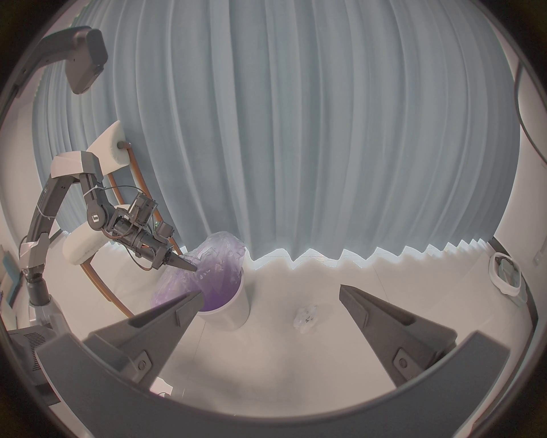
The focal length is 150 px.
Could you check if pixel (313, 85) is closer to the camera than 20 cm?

nope

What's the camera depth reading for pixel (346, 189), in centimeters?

That's 51.0 cm.

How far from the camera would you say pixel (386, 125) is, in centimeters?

I'd estimate 38.9 cm.

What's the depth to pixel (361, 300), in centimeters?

About 6.3 cm from the camera.

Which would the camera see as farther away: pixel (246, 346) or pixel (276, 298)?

Pixel (276, 298).

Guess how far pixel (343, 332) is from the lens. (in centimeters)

The camera is 44.8 cm from pixel (343, 332).

